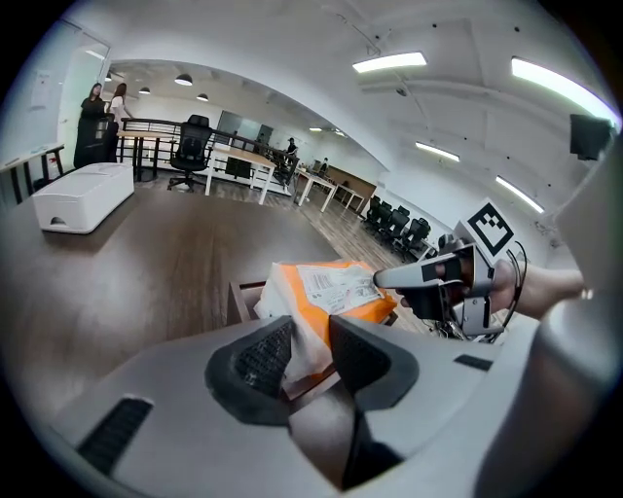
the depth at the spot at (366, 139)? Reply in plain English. I'd say 11.4 ft.
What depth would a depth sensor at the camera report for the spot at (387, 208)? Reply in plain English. About 12.0 ft.
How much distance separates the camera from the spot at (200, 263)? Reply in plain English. 0.8 ft.
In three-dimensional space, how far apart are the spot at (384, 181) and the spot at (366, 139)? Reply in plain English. Estimated: 6.0 ft.
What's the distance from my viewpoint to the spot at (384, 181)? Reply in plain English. That's 15.7 ft.
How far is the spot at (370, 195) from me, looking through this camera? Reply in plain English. Depth: 16.5 ft.
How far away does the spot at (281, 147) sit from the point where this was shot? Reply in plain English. Maybe 16.6 ft.
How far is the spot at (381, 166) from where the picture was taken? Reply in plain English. About 15.0 ft from the camera.
